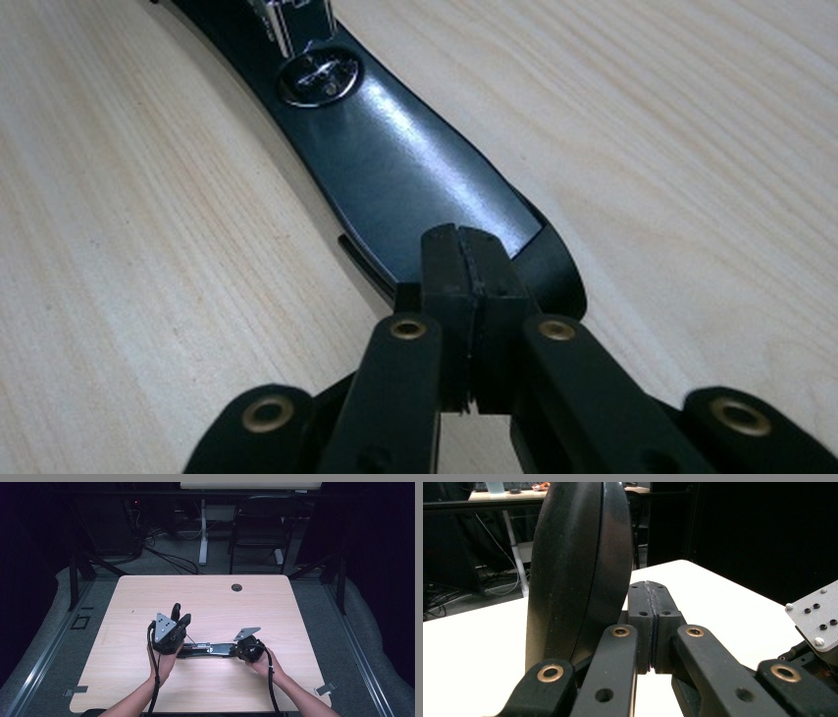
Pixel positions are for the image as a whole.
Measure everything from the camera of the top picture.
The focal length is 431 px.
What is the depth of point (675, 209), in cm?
14.0
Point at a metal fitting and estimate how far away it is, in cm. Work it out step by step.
Position in the image: (317, 76)
Edges: (281, 77), (358, 77)
Size in the image = 358 - 281 = 77 px
True size ≈ 2.5 cm
Depth = focal length · true size / size in the image = 431 · 2.5 / 77 = 14.0 cm
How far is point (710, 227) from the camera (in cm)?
13.8
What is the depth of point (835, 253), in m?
0.135
